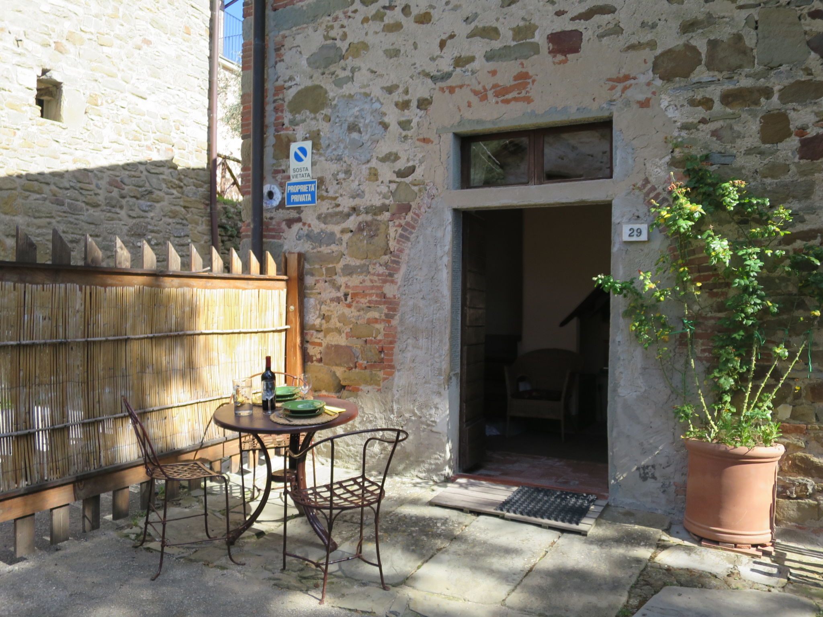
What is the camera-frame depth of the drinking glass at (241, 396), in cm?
382.0
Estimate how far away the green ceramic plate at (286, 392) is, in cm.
405.9
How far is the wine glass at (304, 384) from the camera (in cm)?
395.3
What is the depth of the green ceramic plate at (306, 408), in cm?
362.5
